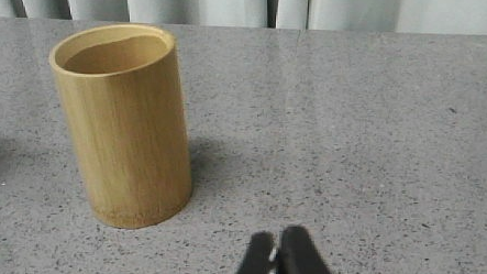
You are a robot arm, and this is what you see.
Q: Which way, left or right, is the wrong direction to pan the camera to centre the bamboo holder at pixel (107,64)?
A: right
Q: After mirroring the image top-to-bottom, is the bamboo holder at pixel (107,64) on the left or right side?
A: left
